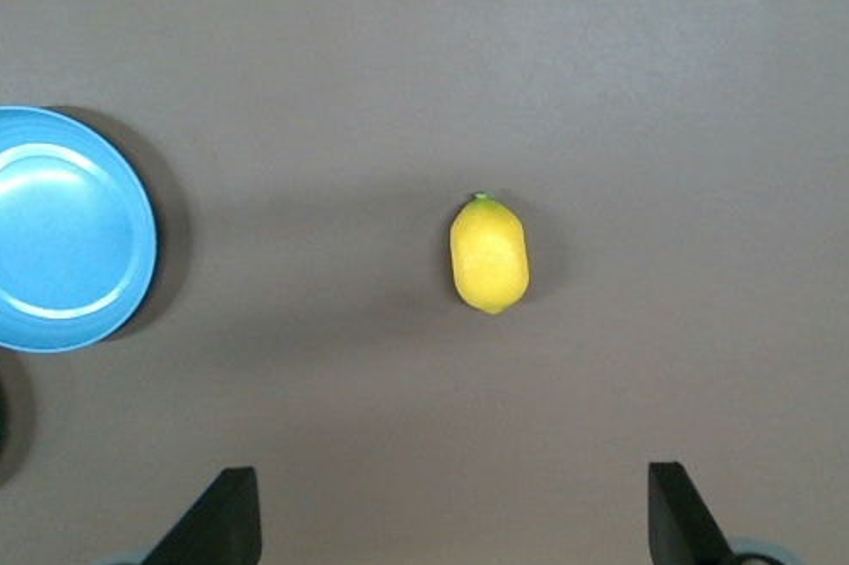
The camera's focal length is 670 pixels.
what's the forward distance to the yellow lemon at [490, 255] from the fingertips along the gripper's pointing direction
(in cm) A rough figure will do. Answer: Roughly 32 cm
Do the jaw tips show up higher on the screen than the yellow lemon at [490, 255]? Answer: No
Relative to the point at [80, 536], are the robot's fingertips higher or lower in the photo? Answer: Higher
